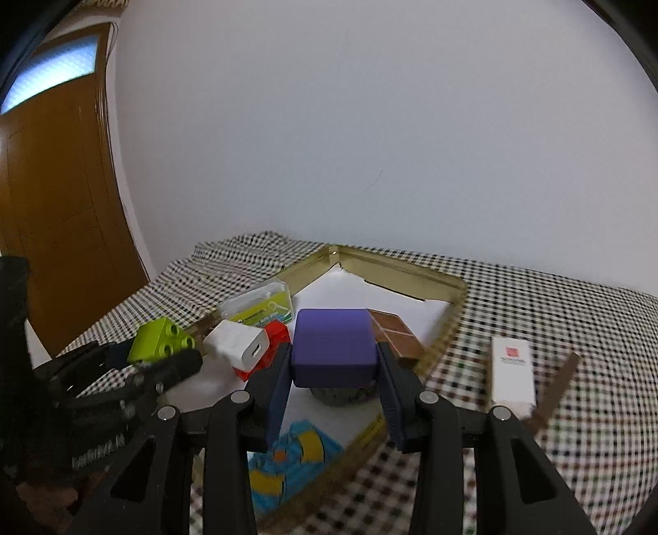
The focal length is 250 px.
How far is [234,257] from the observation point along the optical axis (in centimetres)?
54.1

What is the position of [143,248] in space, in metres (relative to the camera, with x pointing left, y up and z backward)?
(0.975, 0.175, -1.039)

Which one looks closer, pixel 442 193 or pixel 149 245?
pixel 442 193

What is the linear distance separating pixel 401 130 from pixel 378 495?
48.9 cm

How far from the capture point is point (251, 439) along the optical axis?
0.064 meters

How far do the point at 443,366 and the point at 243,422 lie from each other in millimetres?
221

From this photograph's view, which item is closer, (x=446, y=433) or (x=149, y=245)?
(x=446, y=433)

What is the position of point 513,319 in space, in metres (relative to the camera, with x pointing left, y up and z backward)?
(-0.238, -0.049, -0.265)

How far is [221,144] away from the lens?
0.579m

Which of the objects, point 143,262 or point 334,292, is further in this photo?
point 143,262

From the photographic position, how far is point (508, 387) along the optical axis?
15.0 centimetres

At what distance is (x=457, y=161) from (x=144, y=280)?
1.393 metres

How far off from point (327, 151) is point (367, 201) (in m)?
0.132

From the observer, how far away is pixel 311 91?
0.397 m

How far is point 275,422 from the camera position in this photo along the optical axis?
0.250 ft

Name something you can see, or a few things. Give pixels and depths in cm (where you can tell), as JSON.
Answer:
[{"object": "clear floss-pick box", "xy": [258, 307]}, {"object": "red brick", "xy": [273, 336]}, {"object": "white charger", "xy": [236, 343]}, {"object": "white carton", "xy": [512, 368], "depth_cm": 16.3}, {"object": "purple block", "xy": [334, 348], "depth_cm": 11.6}, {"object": "checkered cloth", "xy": [554, 312]}]

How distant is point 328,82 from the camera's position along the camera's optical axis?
14.61 inches

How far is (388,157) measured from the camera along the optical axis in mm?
412
